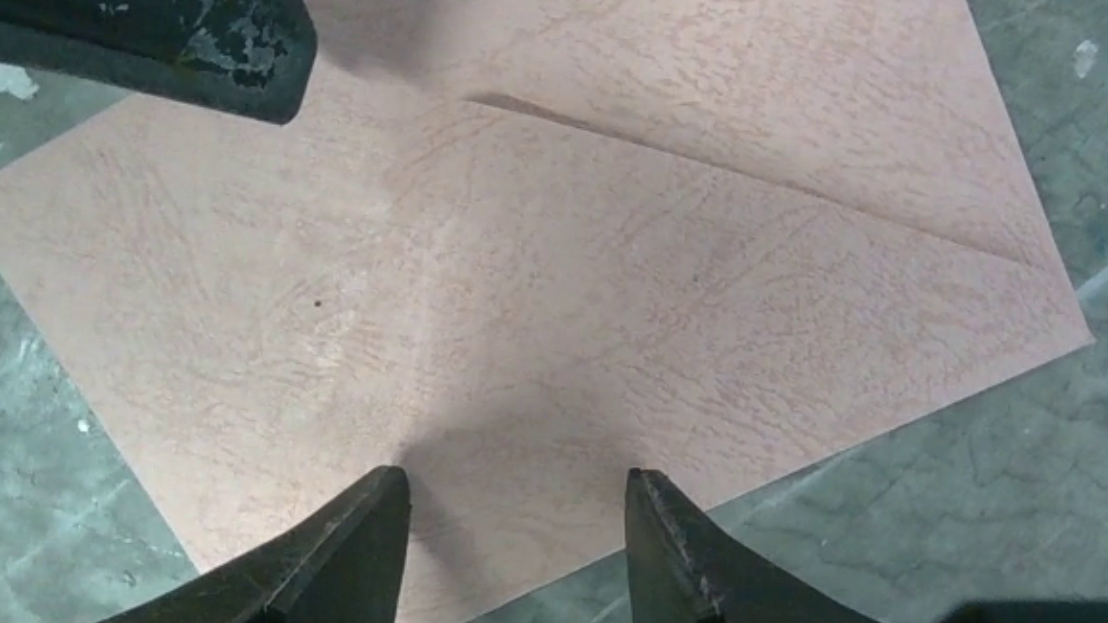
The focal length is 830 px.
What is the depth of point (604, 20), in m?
0.13
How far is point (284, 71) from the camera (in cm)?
10.5
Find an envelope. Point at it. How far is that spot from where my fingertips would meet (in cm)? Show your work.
Where the fingertips would meet: at (515, 488), depth ≈ 14.9 cm
Envelope: at (625, 232), depth ≈ 14.1 cm
Forward = object depth - fingertip depth = 14.1 - 14.9 = -0.8 cm
Right of the fingertips ≈ 1.9 cm
Down from the fingertips ≈ -4.4 cm
Total distance = sqrt(forward^2 + right^2 + down^2) = sqrt((-0.8)^2 + 1.9^2 + (-4.4)^2) = 4.9 cm
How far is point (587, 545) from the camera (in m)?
0.15
